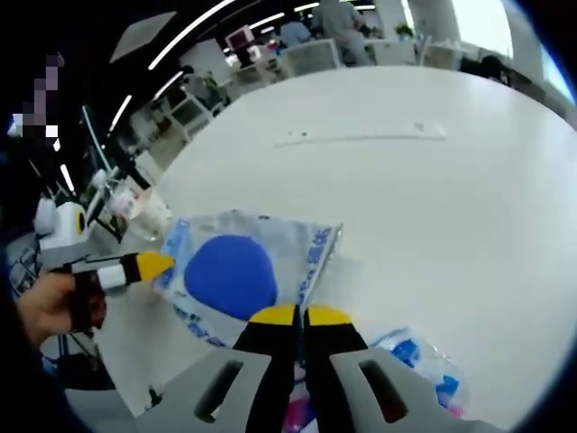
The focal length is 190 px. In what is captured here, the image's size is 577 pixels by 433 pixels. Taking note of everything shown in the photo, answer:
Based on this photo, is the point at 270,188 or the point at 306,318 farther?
the point at 270,188

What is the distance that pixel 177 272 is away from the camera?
19.3 cm

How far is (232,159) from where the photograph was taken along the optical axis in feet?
1.169

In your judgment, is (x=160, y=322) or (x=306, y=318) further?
(x=160, y=322)

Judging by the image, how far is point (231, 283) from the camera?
145 millimetres

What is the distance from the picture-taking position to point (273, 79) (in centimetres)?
213.1

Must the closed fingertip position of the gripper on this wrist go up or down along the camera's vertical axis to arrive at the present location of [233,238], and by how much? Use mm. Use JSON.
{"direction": "up", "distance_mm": 38}

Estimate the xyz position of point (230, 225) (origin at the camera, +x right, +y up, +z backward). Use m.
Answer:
(-0.071, -0.005, -0.194)

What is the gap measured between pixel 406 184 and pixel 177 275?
287mm

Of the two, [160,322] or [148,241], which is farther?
[148,241]

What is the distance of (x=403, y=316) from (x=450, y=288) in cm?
4.8

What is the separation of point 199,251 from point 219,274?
4.1 cm

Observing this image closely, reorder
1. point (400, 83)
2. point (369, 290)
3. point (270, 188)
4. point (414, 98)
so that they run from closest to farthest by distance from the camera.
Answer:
point (369, 290) < point (270, 188) < point (414, 98) < point (400, 83)

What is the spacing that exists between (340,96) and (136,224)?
1.644ft

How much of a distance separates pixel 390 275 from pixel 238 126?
51.8 centimetres

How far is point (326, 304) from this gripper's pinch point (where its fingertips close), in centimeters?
2.6

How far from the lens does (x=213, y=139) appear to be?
1.630 feet

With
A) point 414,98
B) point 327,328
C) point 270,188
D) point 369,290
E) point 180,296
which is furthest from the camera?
point 414,98

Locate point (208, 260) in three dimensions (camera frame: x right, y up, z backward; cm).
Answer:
(-8.4, -3.8, -16.5)

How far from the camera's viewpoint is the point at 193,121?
179.3 centimetres

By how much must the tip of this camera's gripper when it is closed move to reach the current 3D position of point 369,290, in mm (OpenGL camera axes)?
(47, -1, -12)

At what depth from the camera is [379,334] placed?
0.116 meters

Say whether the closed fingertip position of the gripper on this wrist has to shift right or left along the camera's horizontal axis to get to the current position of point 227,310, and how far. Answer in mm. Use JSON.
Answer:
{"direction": "left", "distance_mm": 68}

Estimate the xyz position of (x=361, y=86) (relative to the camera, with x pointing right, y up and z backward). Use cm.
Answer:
(17.3, 36.4, -40.4)

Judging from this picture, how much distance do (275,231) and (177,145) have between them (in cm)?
448.7

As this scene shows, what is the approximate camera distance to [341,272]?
0.157 metres

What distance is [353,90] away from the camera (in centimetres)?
39.3
